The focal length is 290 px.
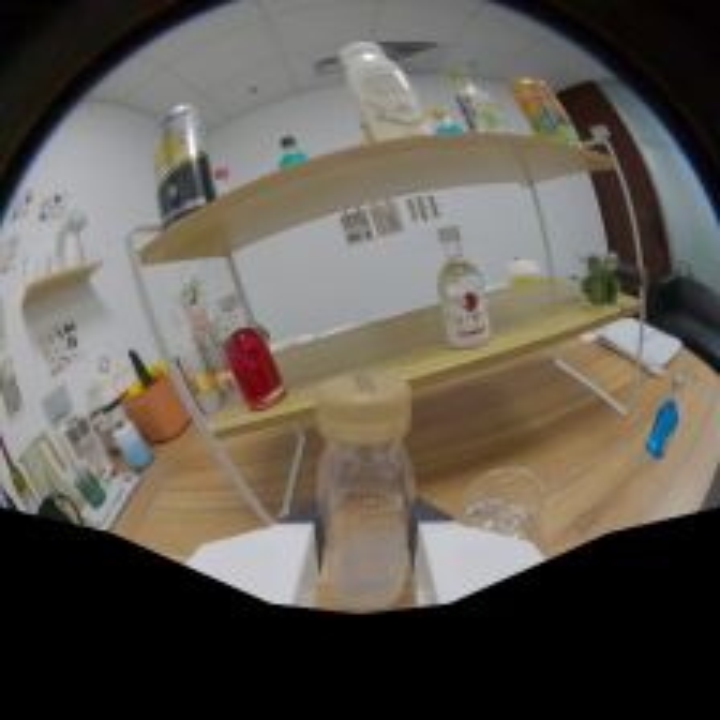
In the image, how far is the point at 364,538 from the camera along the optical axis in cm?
9.2

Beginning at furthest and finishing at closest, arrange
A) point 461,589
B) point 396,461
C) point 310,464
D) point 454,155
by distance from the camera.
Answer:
point 310,464 → point 454,155 → point 396,461 → point 461,589

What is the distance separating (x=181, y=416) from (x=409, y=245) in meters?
1.794

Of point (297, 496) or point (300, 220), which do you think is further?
point (297, 496)

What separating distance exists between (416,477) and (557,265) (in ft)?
8.277

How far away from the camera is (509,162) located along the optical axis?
19.0 cm

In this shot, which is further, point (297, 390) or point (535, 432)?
point (535, 432)

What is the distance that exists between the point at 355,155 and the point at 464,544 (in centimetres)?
21.0

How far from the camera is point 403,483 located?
0.316 feet

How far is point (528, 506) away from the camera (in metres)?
0.174

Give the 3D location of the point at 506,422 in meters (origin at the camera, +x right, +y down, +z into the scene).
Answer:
(0.200, 0.083, 0.342)

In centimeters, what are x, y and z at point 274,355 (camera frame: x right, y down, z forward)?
(-12.0, -1.0, 38.4)

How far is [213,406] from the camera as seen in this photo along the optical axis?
691mm

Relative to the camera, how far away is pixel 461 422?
1.239 ft

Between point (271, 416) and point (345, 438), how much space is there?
0.462 ft

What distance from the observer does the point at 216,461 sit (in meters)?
0.456

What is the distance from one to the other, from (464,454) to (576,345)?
36.7 centimetres

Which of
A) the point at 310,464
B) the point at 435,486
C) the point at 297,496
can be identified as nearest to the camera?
the point at 435,486

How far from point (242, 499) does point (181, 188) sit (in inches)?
15.36

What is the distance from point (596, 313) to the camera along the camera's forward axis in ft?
0.646

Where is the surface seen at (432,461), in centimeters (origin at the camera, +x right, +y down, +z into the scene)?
(9.0, 12.5, 32.9)

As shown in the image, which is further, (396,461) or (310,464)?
(310,464)

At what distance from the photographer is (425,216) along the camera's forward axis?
70.92 inches
